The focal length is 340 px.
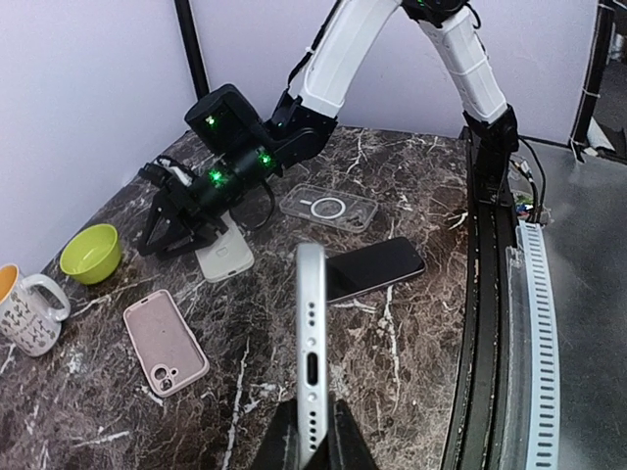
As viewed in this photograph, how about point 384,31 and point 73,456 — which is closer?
point 73,456

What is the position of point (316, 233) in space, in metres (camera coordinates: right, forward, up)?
(0.017, 0.503, 0.005)

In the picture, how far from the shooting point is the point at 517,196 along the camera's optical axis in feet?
1.67

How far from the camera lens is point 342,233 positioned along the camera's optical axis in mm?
496

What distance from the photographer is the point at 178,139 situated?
830mm

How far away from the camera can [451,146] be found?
65.3 centimetres

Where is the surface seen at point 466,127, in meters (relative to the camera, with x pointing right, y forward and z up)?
(0.386, 0.714, 0.260)

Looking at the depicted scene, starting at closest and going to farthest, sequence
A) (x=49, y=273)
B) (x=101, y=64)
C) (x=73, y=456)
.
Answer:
(x=73, y=456), (x=49, y=273), (x=101, y=64)

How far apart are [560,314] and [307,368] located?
0.42 meters

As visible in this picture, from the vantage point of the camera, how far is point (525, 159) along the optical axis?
1.951 ft

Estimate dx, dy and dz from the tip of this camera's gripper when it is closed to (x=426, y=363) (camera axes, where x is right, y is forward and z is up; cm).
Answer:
(12.9, 24.0, -8.4)

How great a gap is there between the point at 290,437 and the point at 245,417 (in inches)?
11.18

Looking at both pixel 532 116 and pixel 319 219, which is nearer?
pixel 319 219

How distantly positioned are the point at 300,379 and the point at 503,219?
0.51m

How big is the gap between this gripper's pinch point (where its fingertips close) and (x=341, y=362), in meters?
0.27

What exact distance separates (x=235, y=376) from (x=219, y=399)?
0.03 m

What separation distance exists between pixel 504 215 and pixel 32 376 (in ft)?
2.52

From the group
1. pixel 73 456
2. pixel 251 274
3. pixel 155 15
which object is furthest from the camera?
pixel 155 15

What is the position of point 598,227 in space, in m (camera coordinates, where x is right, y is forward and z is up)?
(0.511, 0.432, 0.016)

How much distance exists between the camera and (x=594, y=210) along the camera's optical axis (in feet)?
1.52

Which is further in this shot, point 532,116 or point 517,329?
point 532,116

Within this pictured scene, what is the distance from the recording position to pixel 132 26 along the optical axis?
0.62 m

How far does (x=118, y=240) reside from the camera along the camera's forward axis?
0.47m

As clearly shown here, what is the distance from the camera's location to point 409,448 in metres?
0.27

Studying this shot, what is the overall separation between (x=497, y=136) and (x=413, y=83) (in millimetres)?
320

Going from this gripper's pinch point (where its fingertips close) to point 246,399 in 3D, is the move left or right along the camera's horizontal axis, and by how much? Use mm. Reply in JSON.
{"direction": "left", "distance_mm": 65}

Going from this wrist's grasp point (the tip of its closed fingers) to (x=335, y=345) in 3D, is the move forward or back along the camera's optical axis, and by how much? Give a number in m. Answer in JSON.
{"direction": "forward", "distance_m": 0.272}
